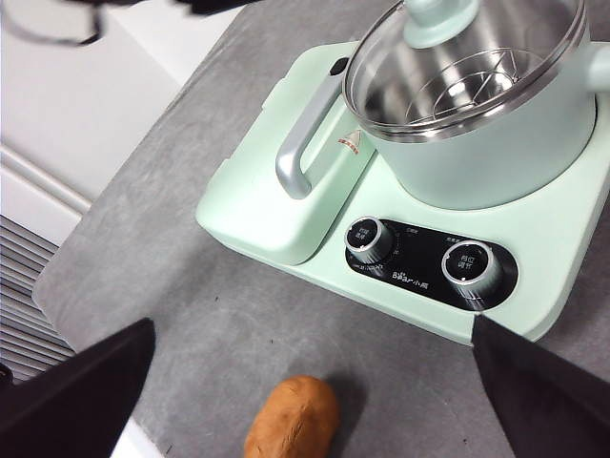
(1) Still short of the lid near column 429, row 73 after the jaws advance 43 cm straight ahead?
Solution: no
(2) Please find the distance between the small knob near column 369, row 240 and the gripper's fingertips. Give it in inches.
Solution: 8.1 in
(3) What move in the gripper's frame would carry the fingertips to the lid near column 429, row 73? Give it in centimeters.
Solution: 8.8 cm right / 6.2 cm up / 24.3 cm forward
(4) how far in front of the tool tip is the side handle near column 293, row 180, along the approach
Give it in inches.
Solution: 9.6 in
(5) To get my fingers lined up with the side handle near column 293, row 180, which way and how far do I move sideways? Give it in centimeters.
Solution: 1.7 cm left
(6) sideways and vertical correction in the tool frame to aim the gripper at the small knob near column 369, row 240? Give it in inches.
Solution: 1.7 in right / 2.1 in down
